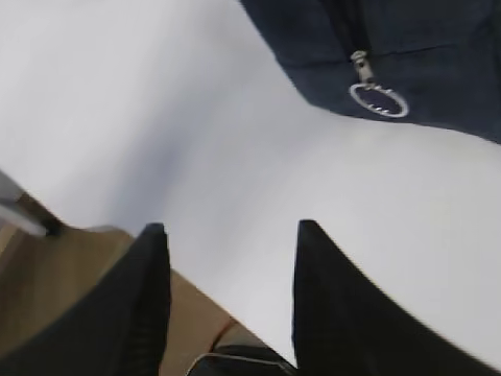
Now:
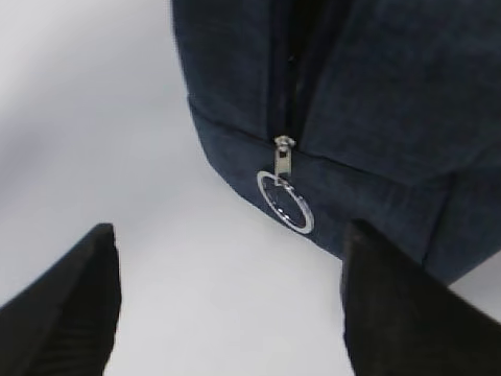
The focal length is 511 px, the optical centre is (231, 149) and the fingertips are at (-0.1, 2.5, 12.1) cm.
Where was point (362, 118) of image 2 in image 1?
[402, 13]
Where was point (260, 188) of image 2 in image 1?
[356, 99]
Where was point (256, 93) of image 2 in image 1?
[323, 30]
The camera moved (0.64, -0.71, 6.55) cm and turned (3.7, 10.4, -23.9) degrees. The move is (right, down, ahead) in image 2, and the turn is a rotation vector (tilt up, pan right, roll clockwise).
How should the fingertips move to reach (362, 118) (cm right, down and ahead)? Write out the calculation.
Same point in image 1: (402, 13)
Lens distortion: small, but the parallax is too slight for a reliable depth
Depth by eye ~ 14.2 cm
Right of the camera = (x - centre x) * depth / focal length = (362 - 231) * 14.2 / 511 = 3.6 cm
Down from the camera = (y - centre y) * depth / focal length = (118 - 149) * 14.2 / 511 = -0.9 cm
From the fingertips = (right, down, depth) - fingertips = (3.6, -0.9, 14.2) - (-0.1, 2.5, 12.1) = (3.7, -3.4, 2.1) cm
Between the fingers? no
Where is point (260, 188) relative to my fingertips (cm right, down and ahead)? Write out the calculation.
Same point in image 1: (356, 99)
Lens distortion: small, but the parallax is too slight for a reliable depth
Depth by eye ~ 22.2 cm
Right of the camera = (x - centre x) * depth / focal length = (260 - 231) * 22.2 / 511 = 1.3 cm
Down from the camera = (y - centre y) * depth / focal length = (188 - 149) * 22.2 / 511 = 1.7 cm
From the fingertips = (right, down, depth) - fingertips = (1.3, 1.7, 22.2) - (-0.1, 2.5, 12.1) = (1.4, -0.8, 10.1) cm
Between the fingers? no
